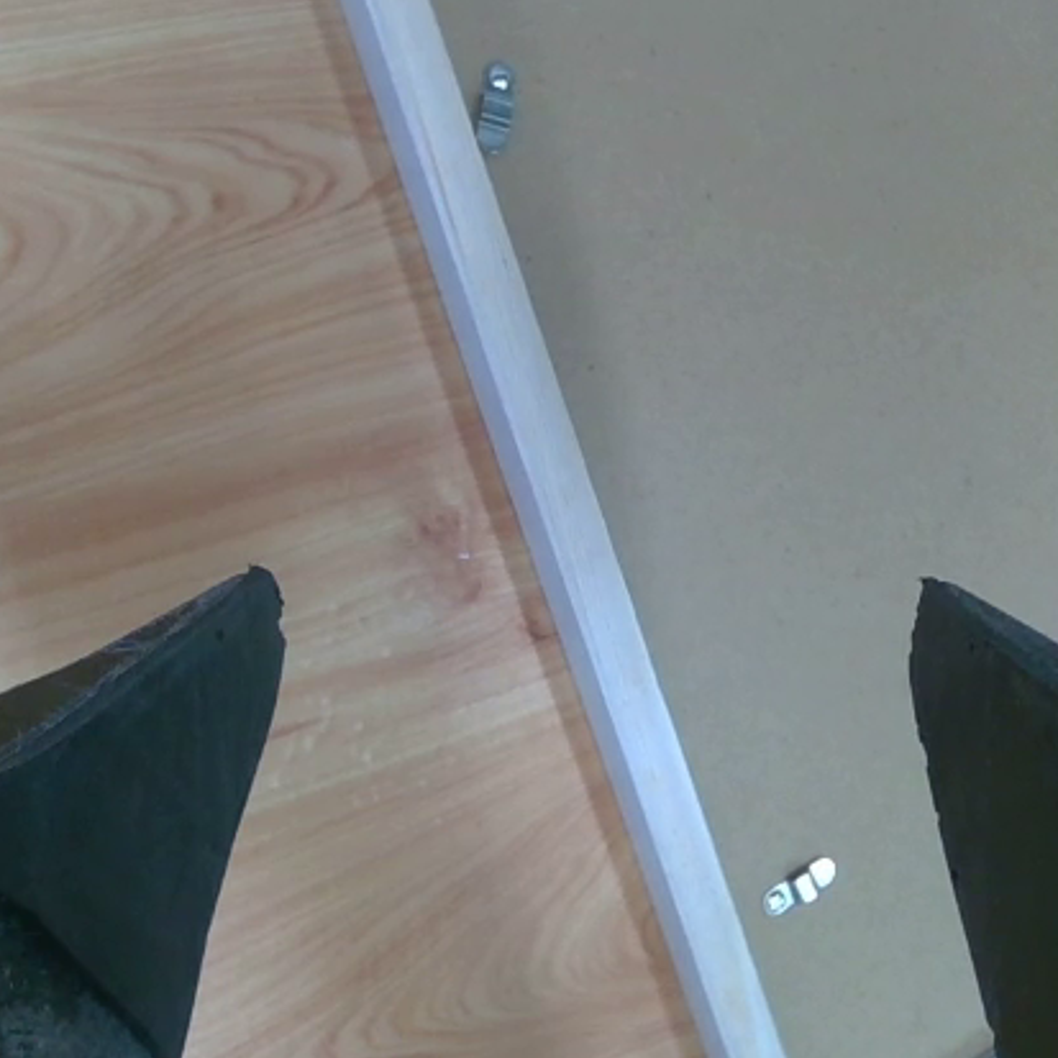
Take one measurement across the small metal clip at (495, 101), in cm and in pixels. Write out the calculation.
True span: about 2.3 cm
Edge pixels: (495, 62), (495, 152)
Apparent span = 152 - 62 = 90 px
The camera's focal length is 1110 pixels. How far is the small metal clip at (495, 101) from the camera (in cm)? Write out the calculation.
Depth = focal length * true span / apparent span = 1110 * 2.3 / 90 = 28.4 cm
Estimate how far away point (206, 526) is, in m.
0.259
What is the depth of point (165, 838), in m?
0.110
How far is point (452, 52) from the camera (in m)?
0.278
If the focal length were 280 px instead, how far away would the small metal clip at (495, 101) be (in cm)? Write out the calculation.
Depth = focal length * true span / apparent span = 280 * 2.3 / 90 = 7.2 cm
